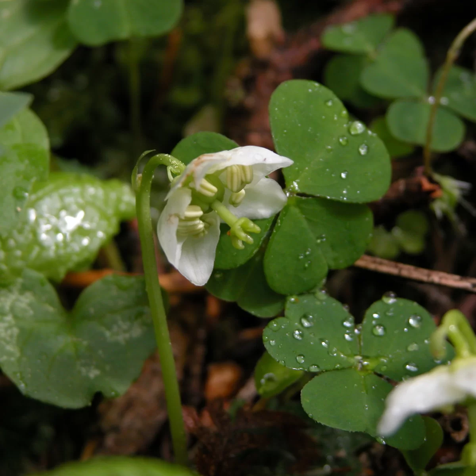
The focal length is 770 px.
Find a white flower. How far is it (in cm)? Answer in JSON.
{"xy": [207, 196], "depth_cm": 8.4}
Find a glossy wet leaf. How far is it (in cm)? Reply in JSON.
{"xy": [356, 405], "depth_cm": 8.7}
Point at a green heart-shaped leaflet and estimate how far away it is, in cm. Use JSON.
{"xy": [326, 145], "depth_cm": 9.9}
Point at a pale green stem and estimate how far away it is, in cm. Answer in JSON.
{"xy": [158, 301], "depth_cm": 8.9}
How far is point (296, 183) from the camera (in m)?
0.10
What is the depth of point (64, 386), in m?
0.09
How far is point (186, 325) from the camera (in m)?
0.13
